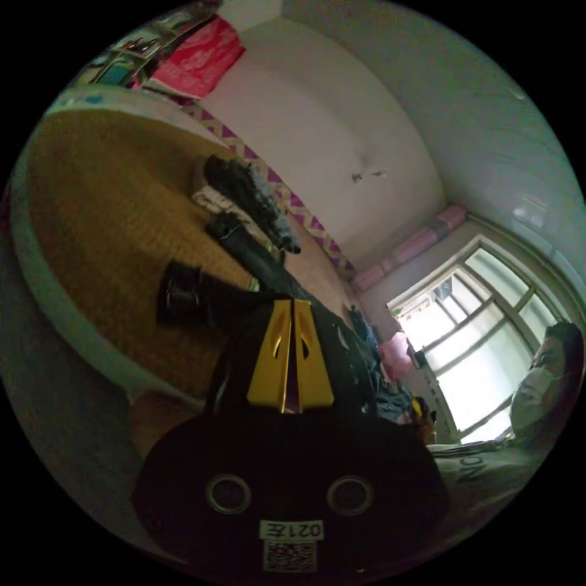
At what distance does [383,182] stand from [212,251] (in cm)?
257.0

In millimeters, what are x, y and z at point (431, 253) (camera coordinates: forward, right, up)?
(2073, 2023, 667)

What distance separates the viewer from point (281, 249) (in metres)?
0.74

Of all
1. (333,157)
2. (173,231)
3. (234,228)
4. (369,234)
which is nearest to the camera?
(173,231)

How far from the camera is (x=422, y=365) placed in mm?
1540

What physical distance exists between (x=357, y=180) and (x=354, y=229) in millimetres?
738

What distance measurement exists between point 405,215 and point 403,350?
208.2 centimetres

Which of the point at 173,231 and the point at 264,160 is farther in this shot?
the point at 264,160

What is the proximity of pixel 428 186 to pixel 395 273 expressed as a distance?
4.974 feet

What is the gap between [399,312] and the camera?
219.2 centimetres

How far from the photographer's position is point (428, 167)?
1.60 meters

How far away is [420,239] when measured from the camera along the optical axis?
2114 millimetres

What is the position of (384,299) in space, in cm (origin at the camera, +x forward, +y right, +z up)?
(234.3, 128.6, -2.1)

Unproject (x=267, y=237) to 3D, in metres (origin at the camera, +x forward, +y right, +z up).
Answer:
(0.681, -0.123, 0.249)

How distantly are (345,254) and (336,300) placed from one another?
1.75 m

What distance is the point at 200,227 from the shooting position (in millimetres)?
391

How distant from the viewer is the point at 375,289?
2.53m

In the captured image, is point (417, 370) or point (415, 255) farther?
point (415, 255)

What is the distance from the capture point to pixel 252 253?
0.49 m

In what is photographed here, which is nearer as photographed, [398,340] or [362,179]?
[398,340]

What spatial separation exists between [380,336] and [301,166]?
245.6 cm

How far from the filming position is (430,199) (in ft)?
6.40

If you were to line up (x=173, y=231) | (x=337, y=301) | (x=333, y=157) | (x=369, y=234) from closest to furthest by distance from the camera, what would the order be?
(x=173, y=231)
(x=337, y=301)
(x=333, y=157)
(x=369, y=234)
